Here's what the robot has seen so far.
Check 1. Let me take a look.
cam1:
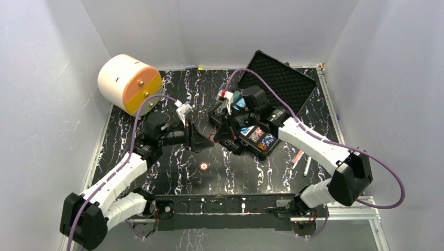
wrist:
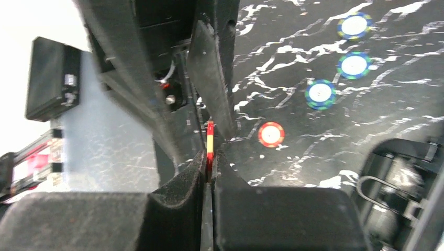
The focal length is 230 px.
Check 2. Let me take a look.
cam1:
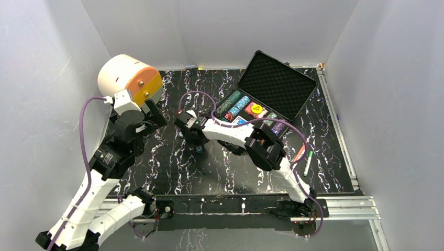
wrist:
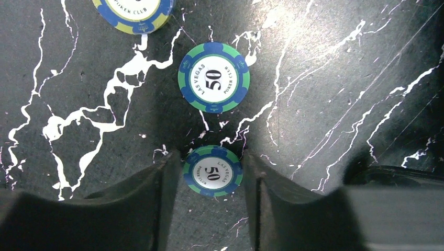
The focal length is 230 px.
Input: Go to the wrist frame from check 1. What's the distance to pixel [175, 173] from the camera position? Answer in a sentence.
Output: That's 44.0 cm.
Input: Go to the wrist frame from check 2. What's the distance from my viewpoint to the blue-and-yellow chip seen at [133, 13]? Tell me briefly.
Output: Somewhere near 10.9 cm.
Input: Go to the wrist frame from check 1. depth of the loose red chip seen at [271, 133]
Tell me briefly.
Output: About 35.6 cm from the camera.
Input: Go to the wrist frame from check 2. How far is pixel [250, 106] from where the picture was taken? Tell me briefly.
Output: About 13.6 cm.
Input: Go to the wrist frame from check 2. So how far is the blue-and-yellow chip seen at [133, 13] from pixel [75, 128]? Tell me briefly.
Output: ~8.4 cm
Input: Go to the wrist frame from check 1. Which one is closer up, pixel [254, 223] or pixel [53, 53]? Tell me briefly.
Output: Pixel [254, 223], I think.
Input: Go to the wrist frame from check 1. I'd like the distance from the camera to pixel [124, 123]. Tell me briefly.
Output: About 55.3 cm.
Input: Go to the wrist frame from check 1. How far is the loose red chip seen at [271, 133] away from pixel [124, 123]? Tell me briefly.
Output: Around 37.3 cm.
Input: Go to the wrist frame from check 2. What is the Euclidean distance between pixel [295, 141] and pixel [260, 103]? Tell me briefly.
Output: Best guess: 3.6 cm.
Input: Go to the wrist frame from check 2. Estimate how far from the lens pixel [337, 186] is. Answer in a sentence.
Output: I'd say 16.3 cm.
